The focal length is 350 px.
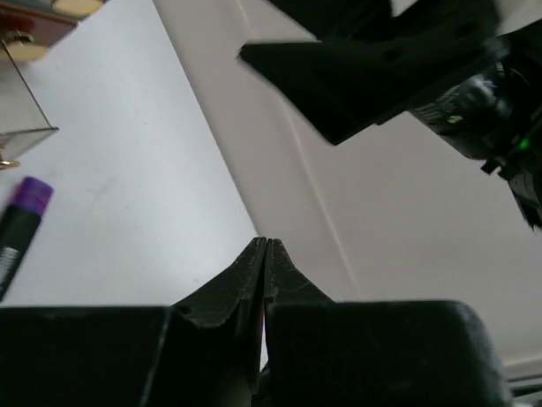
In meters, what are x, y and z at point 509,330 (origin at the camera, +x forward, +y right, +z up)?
(0.589, 0.419, -0.223)

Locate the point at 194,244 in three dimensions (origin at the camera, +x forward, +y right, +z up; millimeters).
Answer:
(487, -107, -58)

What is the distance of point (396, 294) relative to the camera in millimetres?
629

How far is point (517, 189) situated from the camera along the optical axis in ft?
0.781

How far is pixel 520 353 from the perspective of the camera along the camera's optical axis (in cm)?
59.4

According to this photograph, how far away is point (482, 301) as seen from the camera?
0.591 meters

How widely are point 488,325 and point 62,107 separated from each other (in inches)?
28.56

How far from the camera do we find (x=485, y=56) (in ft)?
0.506

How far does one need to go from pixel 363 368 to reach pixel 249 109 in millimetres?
632

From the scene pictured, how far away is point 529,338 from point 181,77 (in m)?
0.770

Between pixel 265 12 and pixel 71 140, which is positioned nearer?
pixel 71 140

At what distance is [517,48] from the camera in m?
0.218

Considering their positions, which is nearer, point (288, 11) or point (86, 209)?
point (288, 11)

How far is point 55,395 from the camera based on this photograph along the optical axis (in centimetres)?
2.9

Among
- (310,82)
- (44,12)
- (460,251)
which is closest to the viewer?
(310,82)

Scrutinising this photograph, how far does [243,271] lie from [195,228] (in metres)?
0.414

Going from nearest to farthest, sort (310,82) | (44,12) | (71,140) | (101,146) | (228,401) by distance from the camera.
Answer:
(228,401) → (310,82) → (44,12) → (71,140) → (101,146)

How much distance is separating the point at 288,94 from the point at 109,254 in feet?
0.848

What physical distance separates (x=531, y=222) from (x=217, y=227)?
417 millimetres

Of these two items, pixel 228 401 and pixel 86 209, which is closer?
pixel 228 401

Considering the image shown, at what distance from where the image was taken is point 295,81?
0.644 ft

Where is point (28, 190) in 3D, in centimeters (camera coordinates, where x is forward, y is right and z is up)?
(28.7, -20.1, 1.1)

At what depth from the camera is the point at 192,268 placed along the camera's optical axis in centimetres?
46.4
